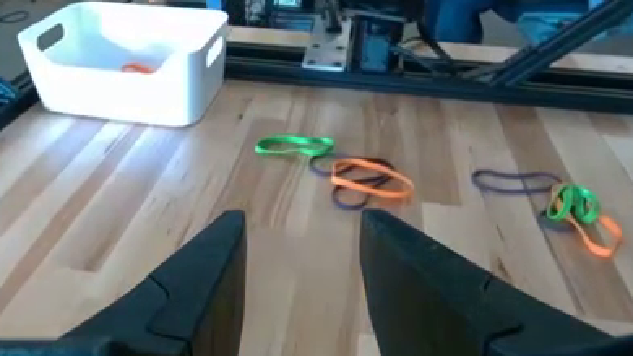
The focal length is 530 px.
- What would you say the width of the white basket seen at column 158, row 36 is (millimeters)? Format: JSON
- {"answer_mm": 201}
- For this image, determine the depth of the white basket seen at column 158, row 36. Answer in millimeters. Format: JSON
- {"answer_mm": 626}
